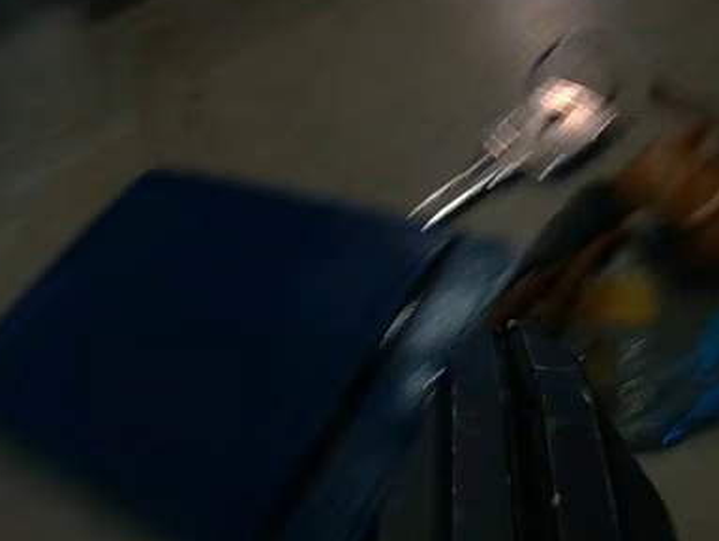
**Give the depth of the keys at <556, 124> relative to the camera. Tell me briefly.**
18.5cm from the camera.

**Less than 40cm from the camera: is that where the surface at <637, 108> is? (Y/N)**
Y

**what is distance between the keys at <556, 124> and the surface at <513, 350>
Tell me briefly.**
About 10.5cm, straight-line.

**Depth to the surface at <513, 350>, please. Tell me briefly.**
It's 9.6cm away.

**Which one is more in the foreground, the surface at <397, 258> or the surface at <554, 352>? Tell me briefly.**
The surface at <554, 352> is the nearer one.

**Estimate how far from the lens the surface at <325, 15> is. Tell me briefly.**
Maybe 26.5cm.

